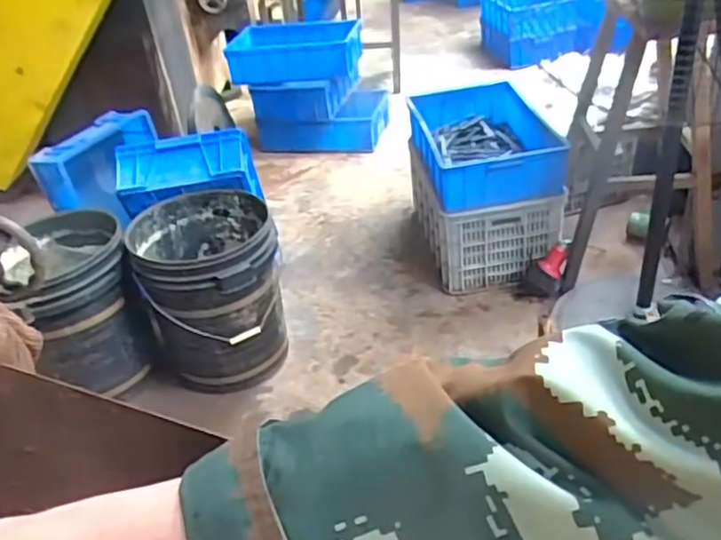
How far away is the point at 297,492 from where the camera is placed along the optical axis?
0.238 m

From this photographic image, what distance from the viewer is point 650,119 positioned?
241.0cm

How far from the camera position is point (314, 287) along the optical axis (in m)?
2.258

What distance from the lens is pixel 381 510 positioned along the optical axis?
23.0cm

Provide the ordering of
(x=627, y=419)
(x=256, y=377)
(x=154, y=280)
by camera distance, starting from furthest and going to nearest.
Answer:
1. (x=256, y=377)
2. (x=154, y=280)
3. (x=627, y=419)

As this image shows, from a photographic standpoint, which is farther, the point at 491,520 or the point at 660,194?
the point at 660,194

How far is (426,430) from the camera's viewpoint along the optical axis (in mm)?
231

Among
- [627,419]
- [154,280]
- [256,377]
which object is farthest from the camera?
[256,377]

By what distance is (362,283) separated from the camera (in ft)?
7.608

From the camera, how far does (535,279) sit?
80.20 inches

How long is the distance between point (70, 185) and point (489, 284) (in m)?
1.326

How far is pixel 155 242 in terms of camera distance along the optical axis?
6.245ft

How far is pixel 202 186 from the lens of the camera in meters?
1.904

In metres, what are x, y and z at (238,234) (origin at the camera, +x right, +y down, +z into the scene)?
(-0.352, -0.101, 1.956)

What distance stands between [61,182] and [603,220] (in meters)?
1.789

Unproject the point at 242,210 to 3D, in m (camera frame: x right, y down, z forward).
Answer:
(-0.338, -0.172, 1.948)

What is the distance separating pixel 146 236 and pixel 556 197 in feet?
3.894

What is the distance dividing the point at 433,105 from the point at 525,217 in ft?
1.746

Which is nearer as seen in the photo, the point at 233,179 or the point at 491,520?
the point at 491,520

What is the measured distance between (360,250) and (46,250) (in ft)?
3.466

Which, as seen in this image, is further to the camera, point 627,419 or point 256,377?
point 256,377

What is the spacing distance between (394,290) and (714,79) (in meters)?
1.086

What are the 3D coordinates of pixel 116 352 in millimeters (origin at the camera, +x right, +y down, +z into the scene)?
(-644, 217, 1795)
